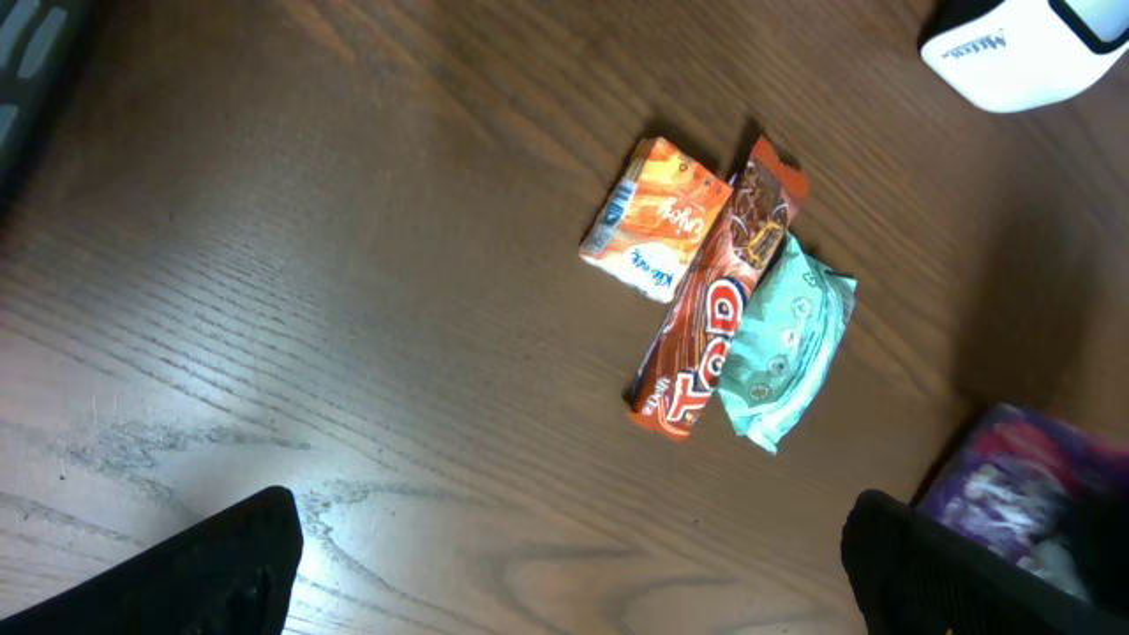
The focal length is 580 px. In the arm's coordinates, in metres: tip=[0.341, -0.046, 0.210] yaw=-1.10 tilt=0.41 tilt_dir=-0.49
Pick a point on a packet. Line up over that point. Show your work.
Packet: pixel (680, 371)
Spot straight below the gripper: (423, 294)
Gap right in the image ≈ 0.141 m
Gap up in the image ≈ -0.048 m
Image right, in the arm's axes = (cos(yaw), sin(yaw)) = (cos(-1.10), sin(-1.10)) = (0.454, -0.891)
Image up, in the arm's axes = (-sin(yaw), cos(yaw)) = (0.891, 0.454)
Move = gap right × image right + gap up × image up = 0.141 × (0.454, -0.891) + (-0.048) × (0.891, 0.454) = (0.021, -0.147) m
Goal = tip + move = (0.341, -0.046) + (0.021, -0.147) = (0.362, -0.193) m
Length of the move = √(0.021² + (-0.147)²) = 0.148 m
Lined up before moving (within 0.02 m)? 0.148 ≥ 0.02, so no
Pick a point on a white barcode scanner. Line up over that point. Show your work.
White barcode scanner: pixel (1020, 52)
Spot straight below the gripper: (423, 294)
Gap right in the image ≈ 0.316 m
Gap up in the image ≈ 0.131 m
Image right, in the arm's axes = (cos(yaw), sin(yaw)) = (cos(-1.10), sin(-1.10)) = (0.454, -0.891)
Image up, in the arm's axes = (-sin(yaw), cos(yaw)) = (0.891, 0.454)
Move = gap right × image right + gap up × image up = 0.316 × (0.454, -0.891) + 0.131 × (0.891, 0.454) = (0.260, -0.222) m
Goal = tip + move = (0.341, -0.046) + (0.260, -0.222) = (0.601, -0.268) m
Length of the move = √(0.260² + (-0.222)²) = 0.342 m
Lined up before moving (within 0.02 m)? 0.342 ≥ 0.02, so no
